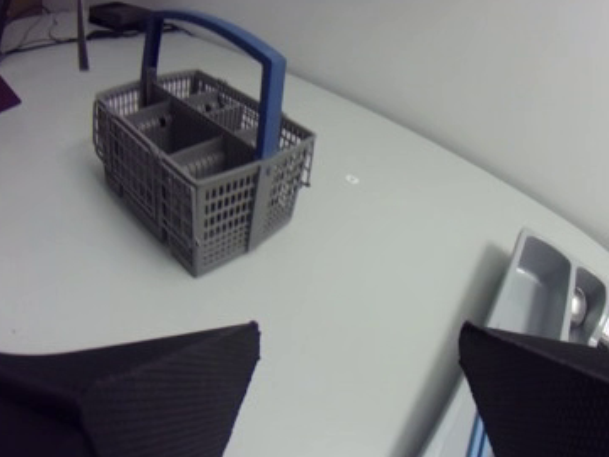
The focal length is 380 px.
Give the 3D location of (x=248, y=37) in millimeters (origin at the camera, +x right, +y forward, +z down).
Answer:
(-50, 286, -155)

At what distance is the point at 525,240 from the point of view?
43.6cm

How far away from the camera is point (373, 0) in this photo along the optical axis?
2.167ft

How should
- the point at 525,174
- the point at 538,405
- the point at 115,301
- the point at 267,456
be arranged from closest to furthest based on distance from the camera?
the point at 538,405, the point at 267,456, the point at 115,301, the point at 525,174

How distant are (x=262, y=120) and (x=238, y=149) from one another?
5.3cm

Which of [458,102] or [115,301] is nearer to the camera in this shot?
[115,301]

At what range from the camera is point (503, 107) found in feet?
2.015

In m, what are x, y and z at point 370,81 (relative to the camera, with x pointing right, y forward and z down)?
(0.130, 0.753, -0.308)

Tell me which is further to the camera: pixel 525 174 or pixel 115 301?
pixel 525 174

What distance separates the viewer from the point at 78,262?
1.142ft

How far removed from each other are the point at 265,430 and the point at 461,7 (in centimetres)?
70.7

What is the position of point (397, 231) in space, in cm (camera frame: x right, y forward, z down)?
(11.8, 48.1, 0.4)

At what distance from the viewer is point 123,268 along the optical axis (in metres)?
0.355

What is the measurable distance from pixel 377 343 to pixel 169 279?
0.210m

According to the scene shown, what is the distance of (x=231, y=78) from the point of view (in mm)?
759

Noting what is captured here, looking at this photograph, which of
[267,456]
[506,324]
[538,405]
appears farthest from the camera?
[506,324]

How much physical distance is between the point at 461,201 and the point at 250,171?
1.255 feet

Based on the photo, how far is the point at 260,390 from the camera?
293 mm

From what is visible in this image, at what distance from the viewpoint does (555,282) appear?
0.424 metres

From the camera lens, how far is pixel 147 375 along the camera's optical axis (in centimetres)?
5.9

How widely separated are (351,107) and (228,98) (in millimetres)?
381

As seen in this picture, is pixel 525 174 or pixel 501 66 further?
pixel 525 174

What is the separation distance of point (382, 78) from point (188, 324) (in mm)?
624
